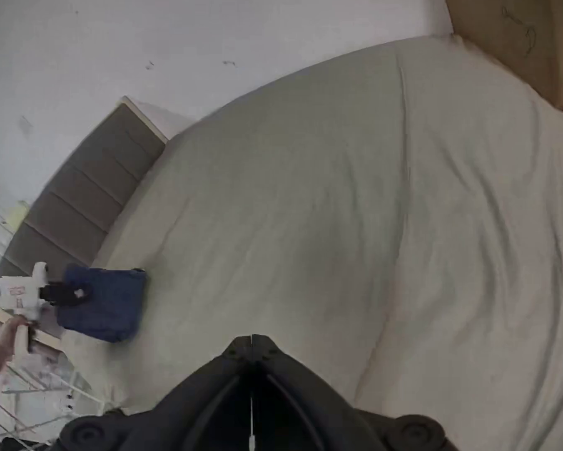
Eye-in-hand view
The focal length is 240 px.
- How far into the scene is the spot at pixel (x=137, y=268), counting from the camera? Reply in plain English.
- 20 inches from the camera.
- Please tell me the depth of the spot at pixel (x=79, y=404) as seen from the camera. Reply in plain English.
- 37 inches from the camera.
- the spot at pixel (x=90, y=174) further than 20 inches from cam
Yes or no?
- yes
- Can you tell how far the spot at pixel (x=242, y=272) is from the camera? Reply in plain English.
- 14 inches.
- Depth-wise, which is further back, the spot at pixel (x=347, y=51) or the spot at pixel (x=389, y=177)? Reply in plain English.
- It's the spot at pixel (x=347, y=51).
